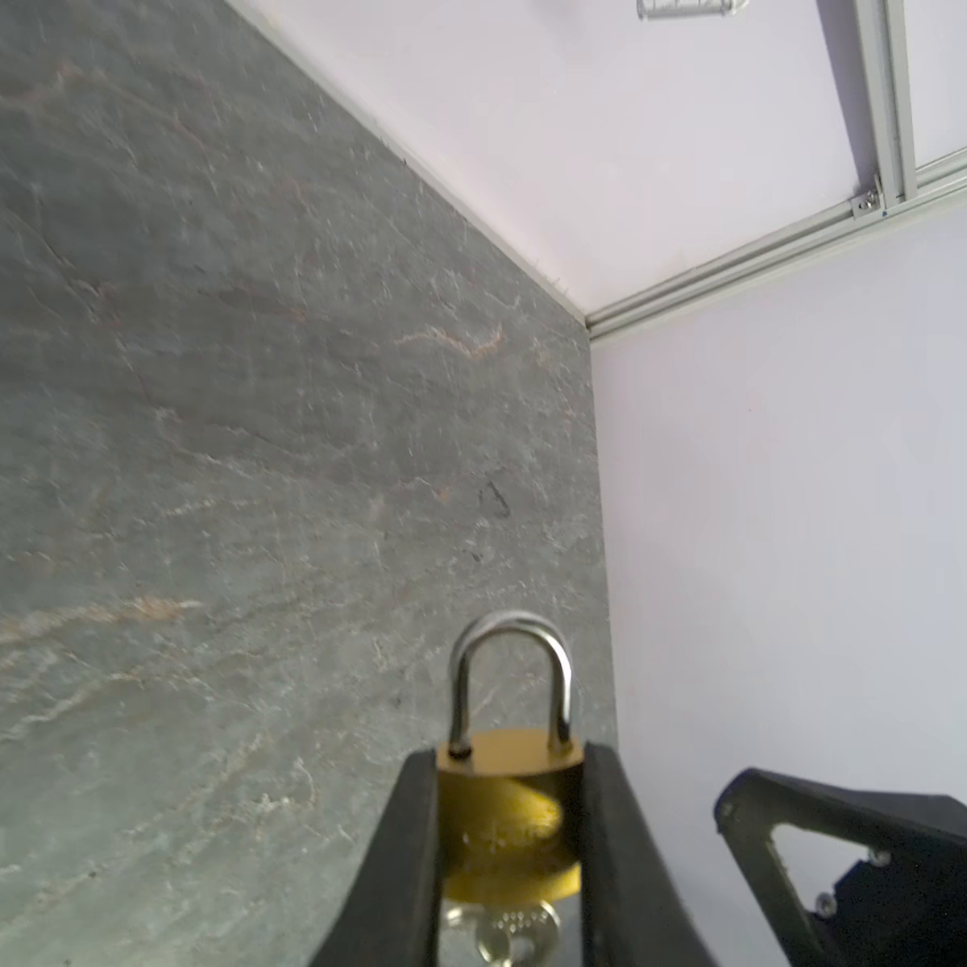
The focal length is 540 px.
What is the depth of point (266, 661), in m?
0.330
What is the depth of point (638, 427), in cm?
77.6
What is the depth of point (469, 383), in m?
0.548
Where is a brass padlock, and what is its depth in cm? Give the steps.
Pixel: (512, 774)
Endpoints: (437, 759), (583, 759)
Size in pixels = 583 − 437 = 146 px
True size ≈ 2.3 cm
Distance from the camera = focal length × true size / size in pixels = 540 × 2.3 / 146 = 8.5 cm
